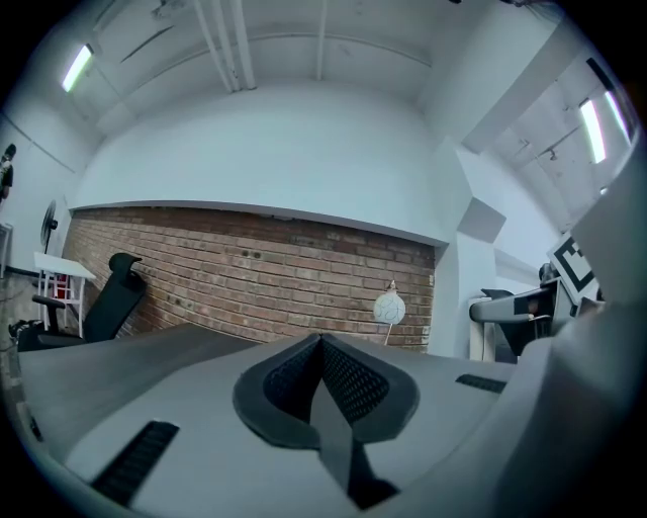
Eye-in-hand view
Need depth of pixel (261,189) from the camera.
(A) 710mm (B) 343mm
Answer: A
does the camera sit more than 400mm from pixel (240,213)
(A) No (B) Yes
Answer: B
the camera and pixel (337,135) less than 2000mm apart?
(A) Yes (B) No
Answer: A
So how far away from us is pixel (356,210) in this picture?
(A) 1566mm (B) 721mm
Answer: B
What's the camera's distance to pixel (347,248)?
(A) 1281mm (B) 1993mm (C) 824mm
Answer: C
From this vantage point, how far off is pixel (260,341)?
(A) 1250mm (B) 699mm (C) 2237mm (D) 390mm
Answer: B
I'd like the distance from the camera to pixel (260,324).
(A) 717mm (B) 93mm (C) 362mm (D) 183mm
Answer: A
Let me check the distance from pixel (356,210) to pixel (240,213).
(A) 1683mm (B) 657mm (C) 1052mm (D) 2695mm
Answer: B
